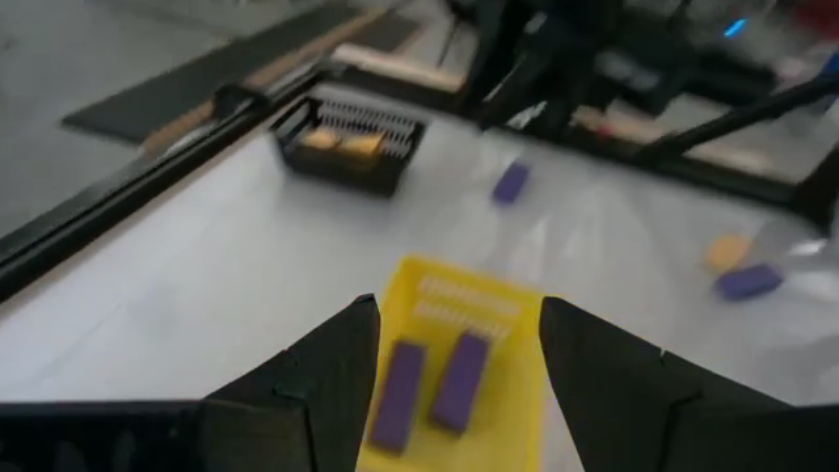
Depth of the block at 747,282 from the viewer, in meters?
0.462 m, roughly.

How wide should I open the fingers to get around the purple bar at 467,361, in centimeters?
About 2.6 cm, judging by the image.

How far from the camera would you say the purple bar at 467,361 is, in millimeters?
I'd estimate 318 mm.

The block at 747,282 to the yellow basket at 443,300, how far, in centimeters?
Around 35.7 cm, point to point.

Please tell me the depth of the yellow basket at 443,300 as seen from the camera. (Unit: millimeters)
The depth is 355 mm.

